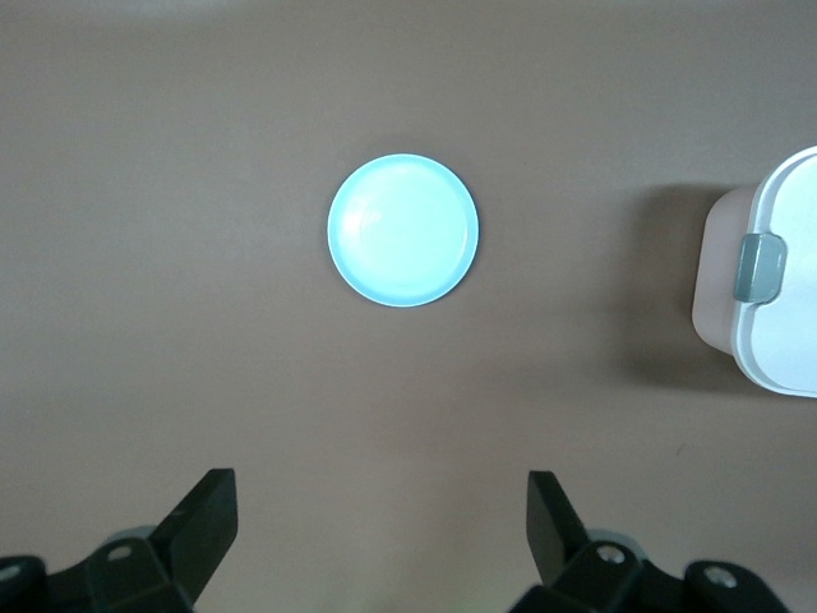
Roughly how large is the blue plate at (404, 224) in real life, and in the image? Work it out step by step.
Actual size ≈ 18.6 cm
Opposite edges: (403, 155), (403, 307)
Size in pixels = 307 - 155 = 152 px
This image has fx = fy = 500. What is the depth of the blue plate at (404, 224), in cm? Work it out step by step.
Distance from the camera = focal length · actual size / size in pixels = 500 · 18.6 / 152 = 61.2 cm
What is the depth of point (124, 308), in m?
0.653
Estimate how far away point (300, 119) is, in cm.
61.3
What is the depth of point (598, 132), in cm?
60.0
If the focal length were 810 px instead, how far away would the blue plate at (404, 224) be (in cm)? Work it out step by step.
Distance from the camera = focal length · actual size / size in pixels = 810 · 18.6 / 152 = 99.1 cm
